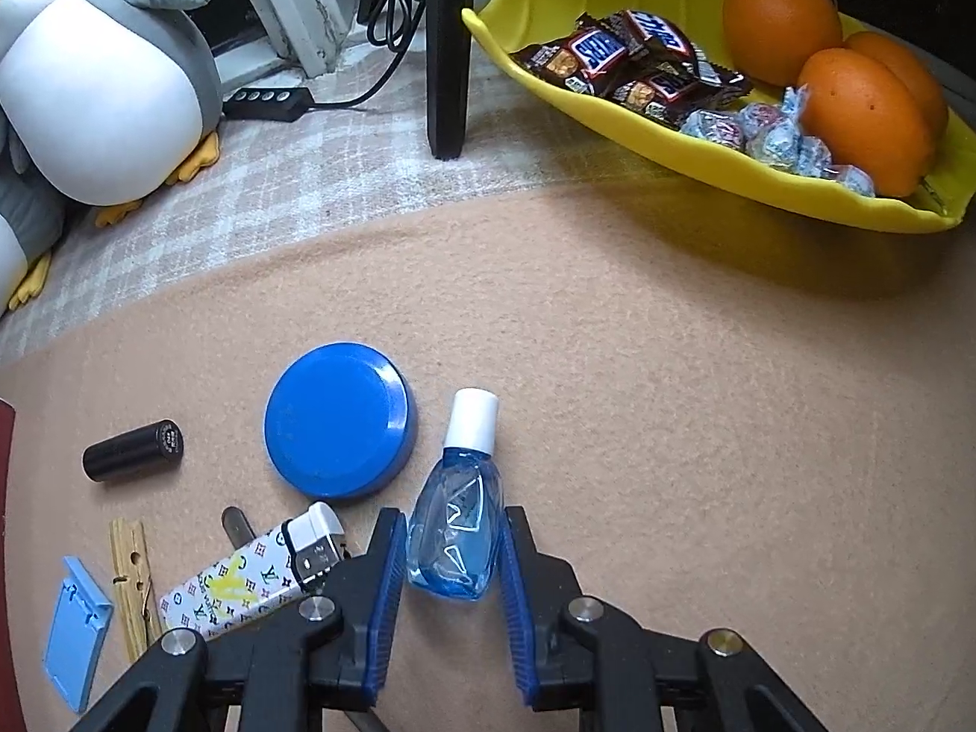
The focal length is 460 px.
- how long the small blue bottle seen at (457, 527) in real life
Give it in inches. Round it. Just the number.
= 2
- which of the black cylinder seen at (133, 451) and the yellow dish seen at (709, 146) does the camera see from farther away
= black cylinder
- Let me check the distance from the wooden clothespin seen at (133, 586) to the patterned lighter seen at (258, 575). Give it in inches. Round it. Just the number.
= 3
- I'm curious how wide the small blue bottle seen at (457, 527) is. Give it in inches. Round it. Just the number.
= 1
